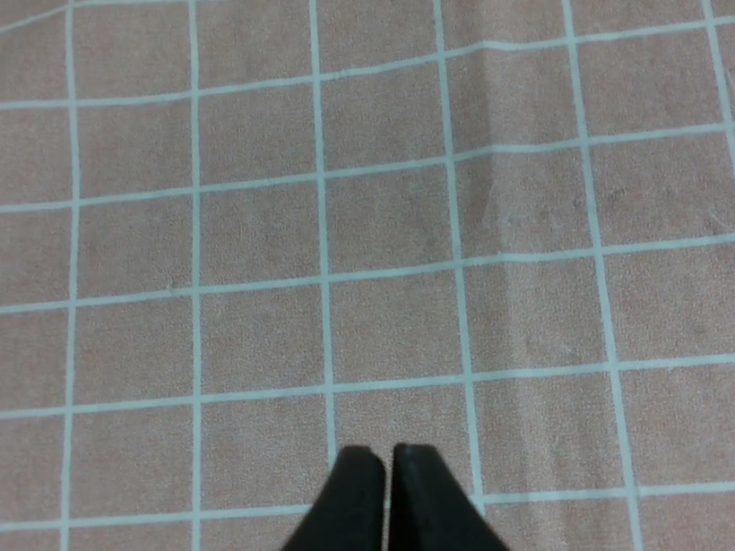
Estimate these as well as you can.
[INFO] estimated depth of point (626,49): 291 mm
[INFO] closest to lens, point (159,189) or point (592,443): Point (592,443)
[INFO] sensor-to-point (416,239) distance: 287 mm
[INFO] depth to point (172,313): 297 mm
[INFO] range point (172,313) to point (592,443): 154 mm
[INFO] point (416,239) / point (153,102) distance: 119 mm
[INFO] point (127,529) depth from viewpoint: 279 mm
